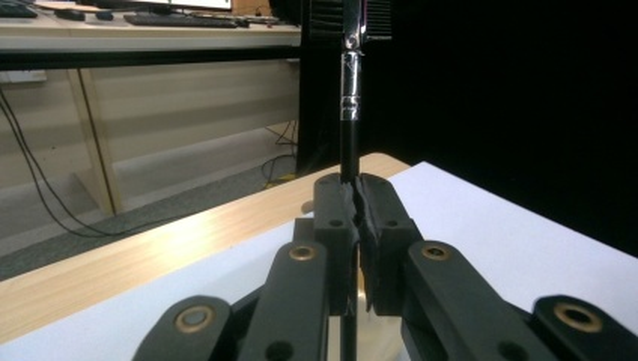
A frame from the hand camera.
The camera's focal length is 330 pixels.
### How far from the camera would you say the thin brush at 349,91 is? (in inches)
4.1 inches

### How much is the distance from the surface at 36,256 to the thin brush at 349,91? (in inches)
58.5 inches

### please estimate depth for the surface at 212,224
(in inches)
16.4 inches

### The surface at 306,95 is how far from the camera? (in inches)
55.3 inches

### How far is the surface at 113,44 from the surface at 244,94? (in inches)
24.4 inches

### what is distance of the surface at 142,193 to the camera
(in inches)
60.1 inches

